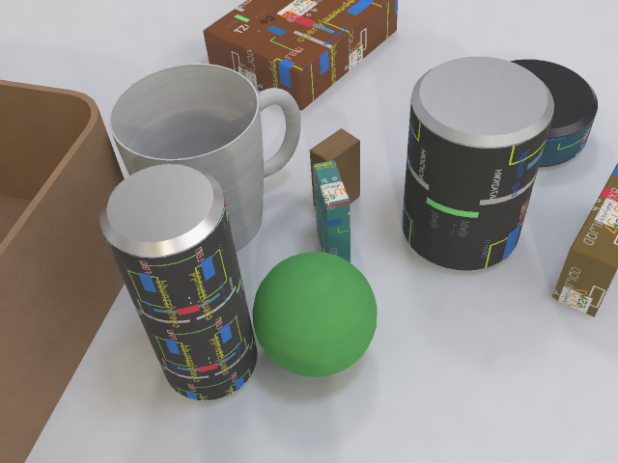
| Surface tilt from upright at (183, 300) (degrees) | 0 |
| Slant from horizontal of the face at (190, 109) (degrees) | 86 |
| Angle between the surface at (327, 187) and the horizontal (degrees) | 1 |
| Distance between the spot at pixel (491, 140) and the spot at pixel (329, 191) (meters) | 0.09 |
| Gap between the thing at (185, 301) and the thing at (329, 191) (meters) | 0.06 |
